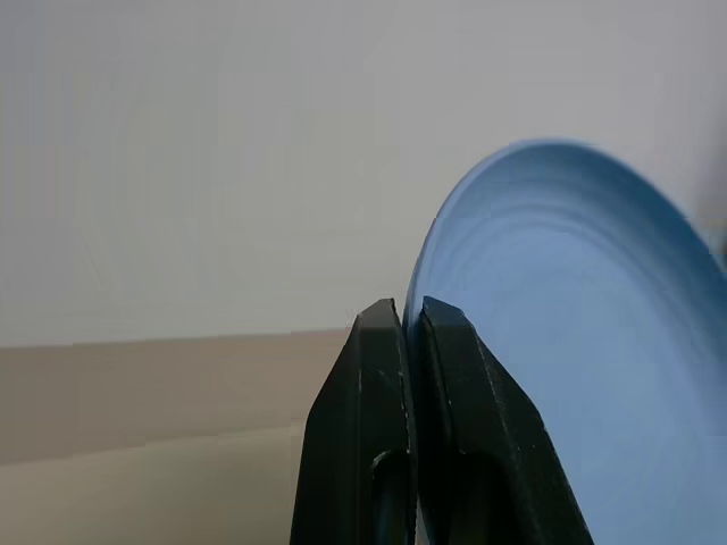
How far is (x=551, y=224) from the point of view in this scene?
16.4 centimetres

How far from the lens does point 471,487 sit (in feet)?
0.20

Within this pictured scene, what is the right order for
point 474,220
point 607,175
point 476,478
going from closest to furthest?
point 476,478
point 474,220
point 607,175

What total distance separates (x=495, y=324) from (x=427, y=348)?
0.212 feet

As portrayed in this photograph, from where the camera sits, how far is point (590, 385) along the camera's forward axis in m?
0.15

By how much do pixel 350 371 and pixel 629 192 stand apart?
0.545ft

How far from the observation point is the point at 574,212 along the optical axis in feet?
0.57

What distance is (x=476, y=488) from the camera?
6.1cm

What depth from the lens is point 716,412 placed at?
179 mm

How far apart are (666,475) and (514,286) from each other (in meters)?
0.09

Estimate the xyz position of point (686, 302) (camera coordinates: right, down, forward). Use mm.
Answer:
(141, 12, 193)

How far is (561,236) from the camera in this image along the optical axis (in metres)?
0.17

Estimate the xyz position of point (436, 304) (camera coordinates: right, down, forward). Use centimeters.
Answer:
(1.4, 0.6, 8.8)

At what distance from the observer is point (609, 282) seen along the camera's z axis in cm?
17.7

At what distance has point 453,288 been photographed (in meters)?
0.12

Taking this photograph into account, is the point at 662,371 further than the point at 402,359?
Yes

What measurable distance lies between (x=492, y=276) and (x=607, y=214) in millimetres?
78

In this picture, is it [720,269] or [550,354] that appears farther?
[720,269]

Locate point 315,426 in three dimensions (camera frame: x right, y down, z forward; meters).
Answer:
(-0.007, 0.022, 0.064)

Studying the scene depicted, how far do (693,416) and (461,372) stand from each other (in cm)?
16.2

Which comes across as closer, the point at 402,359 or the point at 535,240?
the point at 402,359

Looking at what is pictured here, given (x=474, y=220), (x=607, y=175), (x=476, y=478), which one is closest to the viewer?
(x=476, y=478)

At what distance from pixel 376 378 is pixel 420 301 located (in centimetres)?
2.5
